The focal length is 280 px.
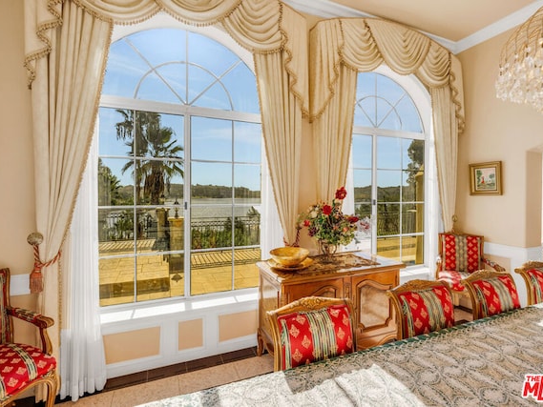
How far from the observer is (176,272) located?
9.03ft

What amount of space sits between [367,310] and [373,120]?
2389mm

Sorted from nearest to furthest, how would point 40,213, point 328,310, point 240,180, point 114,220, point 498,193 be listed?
point 328,310, point 40,213, point 114,220, point 240,180, point 498,193

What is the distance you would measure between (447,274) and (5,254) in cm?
451

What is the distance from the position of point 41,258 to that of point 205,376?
161 centimetres

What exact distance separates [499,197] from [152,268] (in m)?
4.19

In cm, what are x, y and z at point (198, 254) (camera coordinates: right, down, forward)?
(-74, 51, 282)

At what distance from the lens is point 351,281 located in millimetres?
2464

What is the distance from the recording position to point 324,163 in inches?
118

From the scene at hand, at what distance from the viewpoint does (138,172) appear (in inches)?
102

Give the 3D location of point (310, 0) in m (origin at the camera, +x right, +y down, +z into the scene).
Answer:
(0.41, -2.13, 2.96)

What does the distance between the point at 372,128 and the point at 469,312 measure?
2761mm

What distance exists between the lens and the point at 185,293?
2766 millimetres

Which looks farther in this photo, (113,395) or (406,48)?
(406,48)

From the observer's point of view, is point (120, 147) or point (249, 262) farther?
point (249, 262)

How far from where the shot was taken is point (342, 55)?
3.03m

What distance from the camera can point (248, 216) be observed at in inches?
118

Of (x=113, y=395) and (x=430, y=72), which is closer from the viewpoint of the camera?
(x=113, y=395)

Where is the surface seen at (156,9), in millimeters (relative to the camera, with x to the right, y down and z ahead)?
(-950, -1598, 2279)

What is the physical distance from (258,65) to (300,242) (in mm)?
1823

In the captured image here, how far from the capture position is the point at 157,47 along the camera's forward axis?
8.76 feet

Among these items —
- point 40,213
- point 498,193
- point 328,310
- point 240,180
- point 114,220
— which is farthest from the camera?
point 498,193

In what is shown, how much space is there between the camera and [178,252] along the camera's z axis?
9.00 feet
